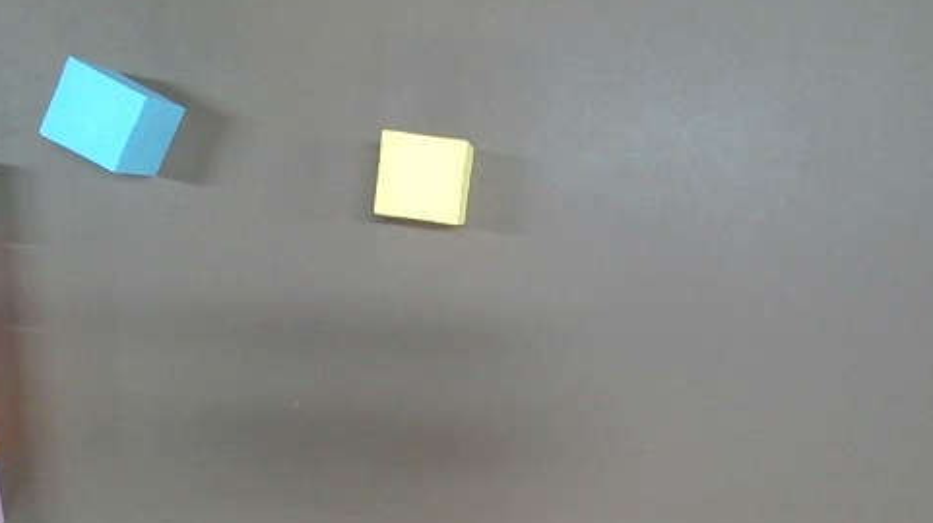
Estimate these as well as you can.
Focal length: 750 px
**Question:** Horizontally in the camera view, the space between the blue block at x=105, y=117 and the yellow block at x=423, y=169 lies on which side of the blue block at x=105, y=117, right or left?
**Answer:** Right.

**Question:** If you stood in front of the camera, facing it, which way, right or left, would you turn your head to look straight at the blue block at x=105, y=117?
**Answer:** Right.

